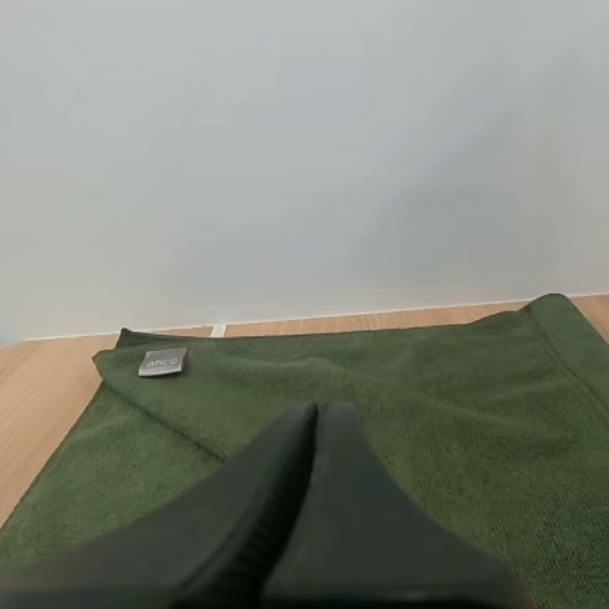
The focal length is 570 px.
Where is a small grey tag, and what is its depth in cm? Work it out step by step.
Pixel: (162, 362)
Endpoints: (141, 364), (185, 359)
Size in the image = √((185 − 141)² + (364 − 359)²) = 44 px
True size ≈ 3.4 cm
Distance from the camera = focal length × true size ÷ size in the image = 570 × 3.4 ÷ 44 = 44.0 cm
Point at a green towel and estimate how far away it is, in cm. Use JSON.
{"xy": [510, 423], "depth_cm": 35.3}
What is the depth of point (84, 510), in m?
0.31
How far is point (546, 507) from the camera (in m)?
0.29
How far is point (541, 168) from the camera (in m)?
0.45
